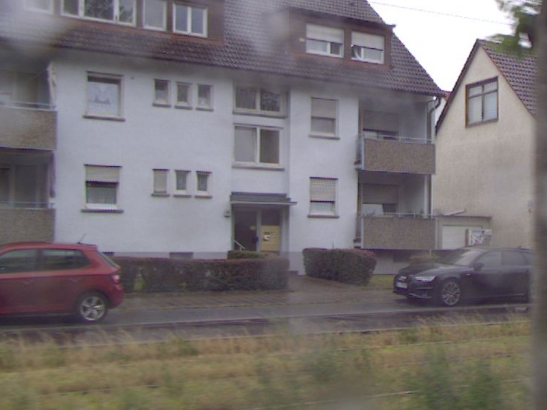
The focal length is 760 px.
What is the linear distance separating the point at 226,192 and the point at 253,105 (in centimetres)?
316

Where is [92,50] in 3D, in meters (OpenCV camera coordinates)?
(-5.44, -4.52, 24.29)

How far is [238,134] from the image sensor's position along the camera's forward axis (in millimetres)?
29252

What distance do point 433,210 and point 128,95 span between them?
50.9ft

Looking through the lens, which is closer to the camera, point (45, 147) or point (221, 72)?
point (45, 147)

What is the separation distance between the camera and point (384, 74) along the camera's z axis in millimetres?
28411

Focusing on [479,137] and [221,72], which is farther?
[479,137]

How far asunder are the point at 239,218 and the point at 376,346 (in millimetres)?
16991

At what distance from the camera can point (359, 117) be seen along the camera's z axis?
29792 mm

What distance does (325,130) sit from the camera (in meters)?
27.6

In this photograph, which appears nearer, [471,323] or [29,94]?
[471,323]

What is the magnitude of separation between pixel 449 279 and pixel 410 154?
10525 millimetres

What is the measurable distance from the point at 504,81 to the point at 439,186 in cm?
672

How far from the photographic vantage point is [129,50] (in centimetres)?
2473

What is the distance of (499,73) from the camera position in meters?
34.7

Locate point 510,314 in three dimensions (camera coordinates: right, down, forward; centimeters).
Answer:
(415, 182, 1294)

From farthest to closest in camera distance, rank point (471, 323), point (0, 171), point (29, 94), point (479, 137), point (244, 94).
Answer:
point (479, 137), point (244, 94), point (0, 171), point (29, 94), point (471, 323)

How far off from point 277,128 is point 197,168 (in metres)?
3.32

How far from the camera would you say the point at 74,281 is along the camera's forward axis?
14.8m

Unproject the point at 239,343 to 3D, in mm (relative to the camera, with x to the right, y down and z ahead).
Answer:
(-436, 1827, 10553)

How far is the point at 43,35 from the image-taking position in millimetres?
23204

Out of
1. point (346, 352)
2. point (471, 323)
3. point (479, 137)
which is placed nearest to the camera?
point (346, 352)

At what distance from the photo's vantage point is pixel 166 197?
25.1m
